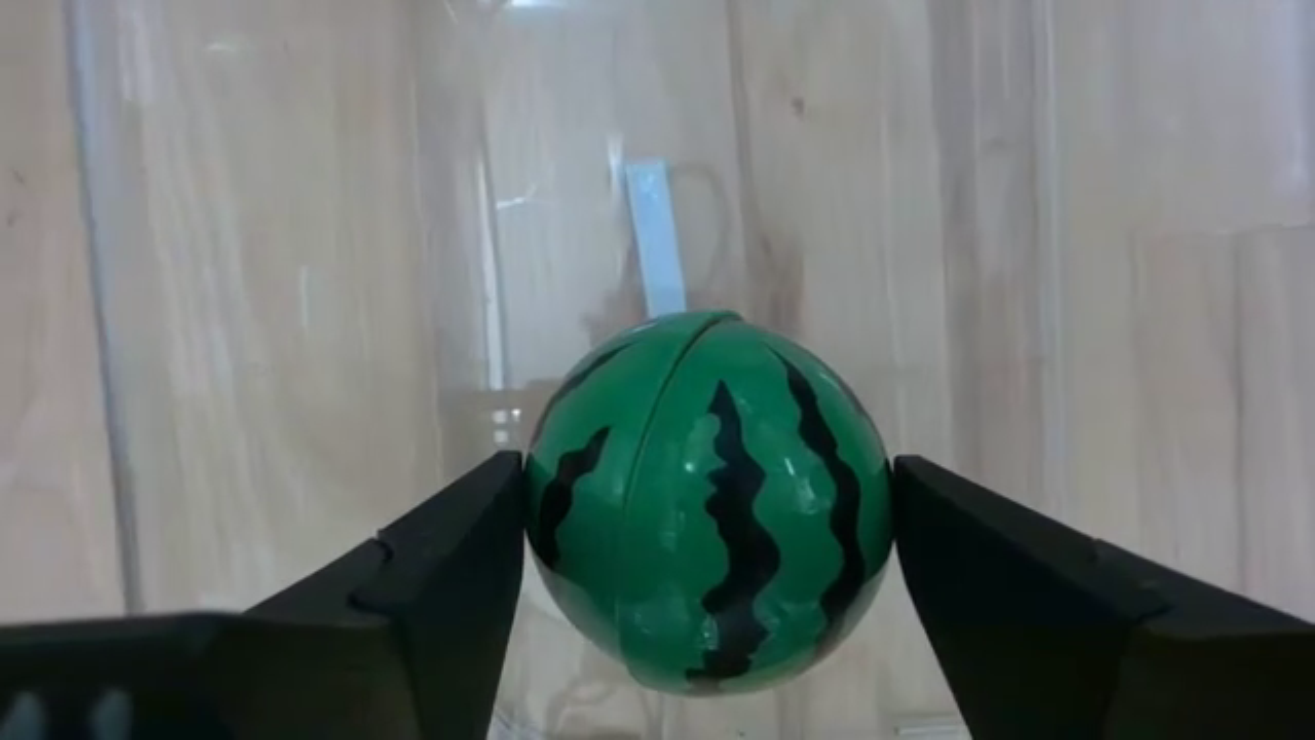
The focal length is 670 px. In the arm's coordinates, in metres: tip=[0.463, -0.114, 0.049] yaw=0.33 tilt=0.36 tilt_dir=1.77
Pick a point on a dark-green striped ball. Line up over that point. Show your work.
Dark-green striped ball: pixel (707, 523)
Where the gripper would land: (724, 492)
Gap right in the image: about -0.005 m
Gap up in the image: about 0.000 m
Image right, in the arm's axes = (cos(yaw), sin(yaw)) = (cos(0.33), sin(0.33)) = (0.946, 0.324)
Image up, in the arm's axes = (-sin(yaw), cos(yaw)) = (-0.324, 0.946)
Move = gap right * image right + gap up * image up = -0.005 * (0.946, 0.324) + 0.000 * (-0.324, 0.946) = (-0.005, -0.002) m
Target = tip + move = (0.463, -0.114) + (-0.005, -0.002) = (0.458, -0.116) m
Length of the move = sqrt((-0.005)^2 + (-0.002)^2) = 0.005 m
Lined up before moving (within 0.02 m)? 0.005 < 0.02, so yes
